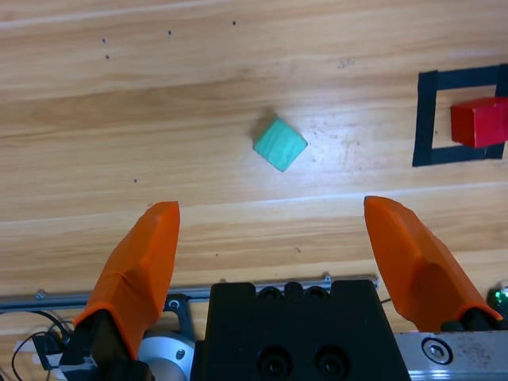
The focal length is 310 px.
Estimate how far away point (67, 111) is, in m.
0.346
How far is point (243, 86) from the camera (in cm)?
33.4
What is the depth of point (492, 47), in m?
0.316
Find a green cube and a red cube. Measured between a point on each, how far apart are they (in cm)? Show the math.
Green cube: at (279, 144), depth ≈ 31.4 cm
Red cube: at (480, 121), depth ≈ 30.2 cm
Gap in the image plane ≈ 19.7 cm
Depth gap = 31.4 - 30.2 = 1.2 cm
Distance = √(gap in the image plane² + depth gap²) = √(19.7² + 1.2²) = 19.7 cm
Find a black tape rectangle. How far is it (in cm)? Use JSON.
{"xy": [425, 118], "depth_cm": 34.1}
